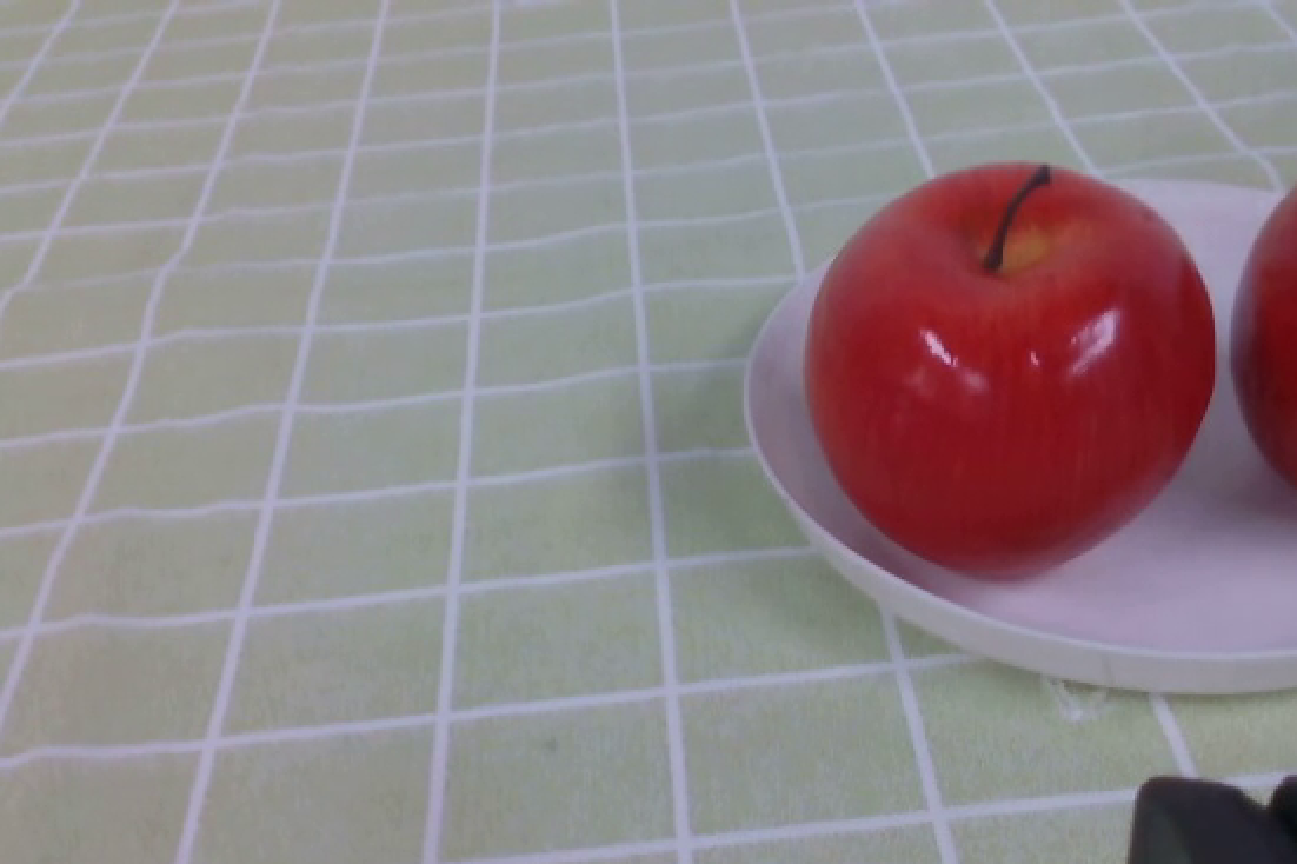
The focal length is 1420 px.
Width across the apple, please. Approx. 3.2 in.
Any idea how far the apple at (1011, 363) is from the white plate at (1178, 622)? Approx. 2.9 in.
